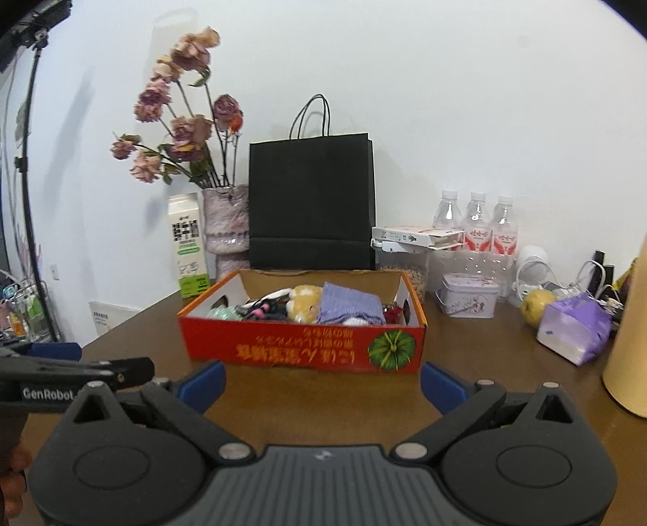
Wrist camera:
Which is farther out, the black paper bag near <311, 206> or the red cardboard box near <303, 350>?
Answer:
black paper bag
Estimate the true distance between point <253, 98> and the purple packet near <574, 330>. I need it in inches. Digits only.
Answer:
32.0
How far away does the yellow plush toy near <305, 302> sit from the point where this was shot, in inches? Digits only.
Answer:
18.3
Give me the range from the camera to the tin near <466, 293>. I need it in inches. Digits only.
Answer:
19.6
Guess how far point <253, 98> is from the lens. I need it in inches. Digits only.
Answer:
24.0
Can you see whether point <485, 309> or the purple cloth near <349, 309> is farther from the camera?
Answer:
point <485, 309>
